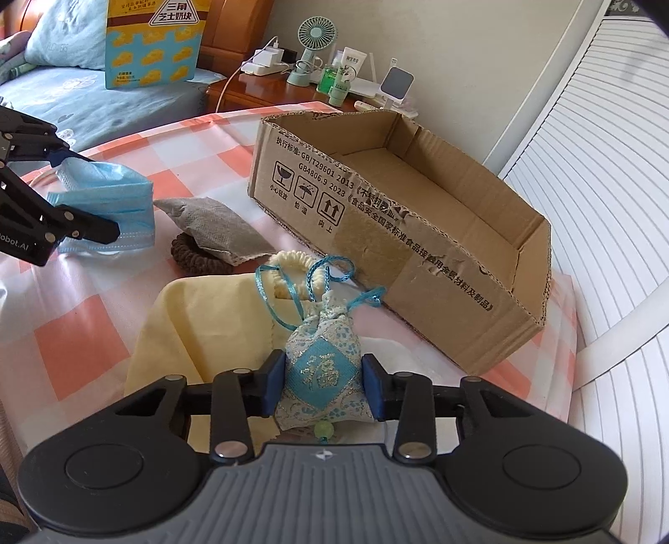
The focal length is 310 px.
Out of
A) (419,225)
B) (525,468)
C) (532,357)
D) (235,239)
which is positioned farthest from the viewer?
(532,357)

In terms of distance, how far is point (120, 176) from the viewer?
0.540 feet

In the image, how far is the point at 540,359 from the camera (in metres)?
0.26

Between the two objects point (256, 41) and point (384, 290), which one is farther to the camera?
point (256, 41)

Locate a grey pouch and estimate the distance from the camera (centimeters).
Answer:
(213, 226), 19.8 centimeters

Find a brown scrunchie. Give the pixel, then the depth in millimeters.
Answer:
(192,257), 189 millimeters

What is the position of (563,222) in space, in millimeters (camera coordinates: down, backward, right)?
(-132, -486, 487)

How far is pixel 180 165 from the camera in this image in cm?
27.7

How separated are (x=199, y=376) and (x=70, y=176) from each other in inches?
6.75

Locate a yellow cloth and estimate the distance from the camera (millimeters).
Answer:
[200,331], 147 millimeters

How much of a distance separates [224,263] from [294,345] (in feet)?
0.31

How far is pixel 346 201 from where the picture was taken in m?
0.21

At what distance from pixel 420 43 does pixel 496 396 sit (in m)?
1.01

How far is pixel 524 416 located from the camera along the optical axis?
0.07 metres

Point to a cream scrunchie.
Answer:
(292, 268)

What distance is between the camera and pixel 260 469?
5.0cm

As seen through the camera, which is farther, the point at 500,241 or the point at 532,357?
the point at 500,241

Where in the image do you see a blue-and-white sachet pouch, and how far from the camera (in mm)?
(324, 368), 125 mm

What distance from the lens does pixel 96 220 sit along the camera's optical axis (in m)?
0.16

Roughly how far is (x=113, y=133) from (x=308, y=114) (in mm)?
438

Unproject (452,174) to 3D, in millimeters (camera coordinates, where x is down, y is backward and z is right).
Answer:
(-151, -376, 173)

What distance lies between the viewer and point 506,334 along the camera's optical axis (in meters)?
0.18
